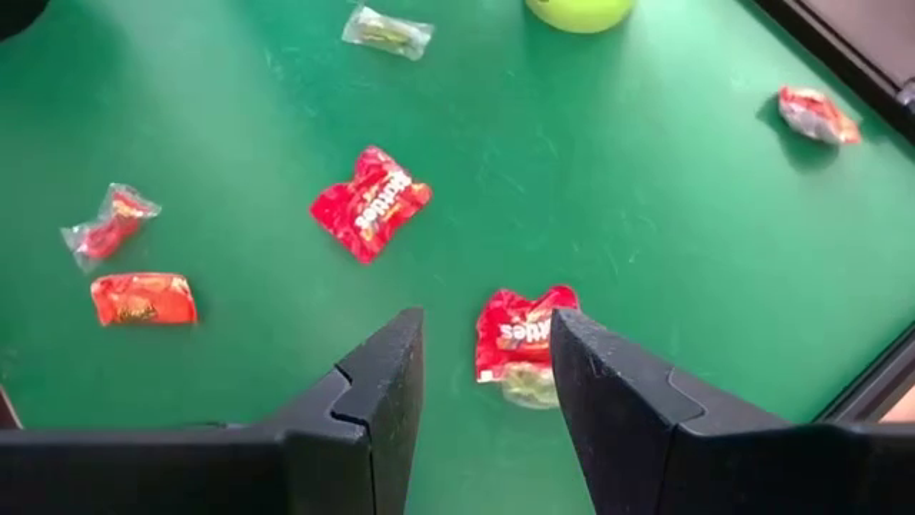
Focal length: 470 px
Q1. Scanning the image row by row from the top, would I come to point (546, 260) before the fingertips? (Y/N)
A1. Y.

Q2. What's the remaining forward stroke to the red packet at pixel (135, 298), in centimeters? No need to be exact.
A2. About 21 cm along the axis.

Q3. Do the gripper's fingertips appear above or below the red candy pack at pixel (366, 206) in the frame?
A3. The gripper's fingertips appear below the red candy pack at pixel (366, 206) in the frame.

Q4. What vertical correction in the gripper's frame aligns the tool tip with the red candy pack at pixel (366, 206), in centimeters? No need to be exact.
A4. Go 4 cm down.

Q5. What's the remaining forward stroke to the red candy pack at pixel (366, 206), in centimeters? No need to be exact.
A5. About 26 cm along the axis.

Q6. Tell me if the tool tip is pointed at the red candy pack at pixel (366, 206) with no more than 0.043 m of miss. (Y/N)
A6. N.

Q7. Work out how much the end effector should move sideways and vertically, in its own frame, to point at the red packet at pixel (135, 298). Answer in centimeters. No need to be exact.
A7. Go 25 cm left and 10 cm down.

